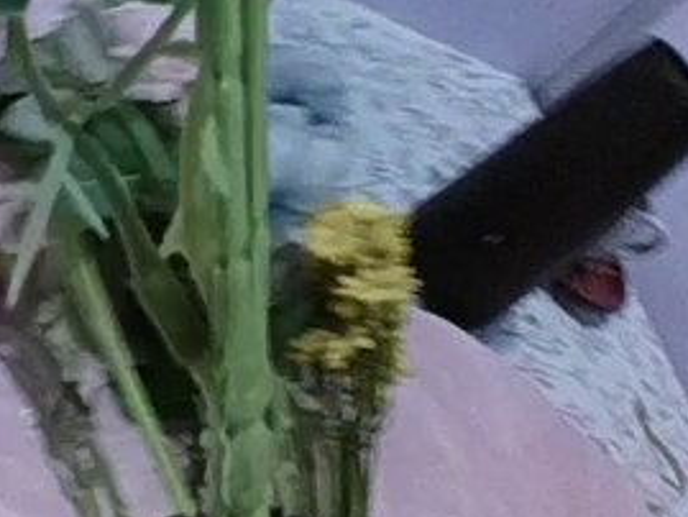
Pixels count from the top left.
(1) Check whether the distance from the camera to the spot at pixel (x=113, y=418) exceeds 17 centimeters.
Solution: yes
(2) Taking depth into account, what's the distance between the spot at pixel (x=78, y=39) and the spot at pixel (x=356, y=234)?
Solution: 14.3 centimeters
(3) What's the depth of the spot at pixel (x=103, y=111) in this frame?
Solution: 30.2 centimeters
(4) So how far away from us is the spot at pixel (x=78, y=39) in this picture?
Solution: 29.4 centimeters
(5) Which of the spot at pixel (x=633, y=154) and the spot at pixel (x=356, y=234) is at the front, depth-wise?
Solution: the spot at pixel (x=356, y=234)
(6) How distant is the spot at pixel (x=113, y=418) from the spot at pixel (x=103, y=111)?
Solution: 12.8 centimeters
